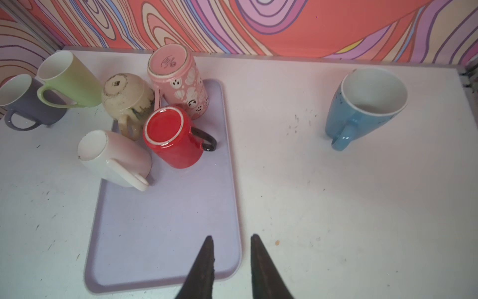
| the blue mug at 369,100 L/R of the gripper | Right |
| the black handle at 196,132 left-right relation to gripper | Left |
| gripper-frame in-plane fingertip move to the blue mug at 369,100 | 231 mm to the right, 31 mm up |
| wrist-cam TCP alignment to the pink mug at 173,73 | 89 mm to the left, 68 mm up |
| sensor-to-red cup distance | 264 mm |
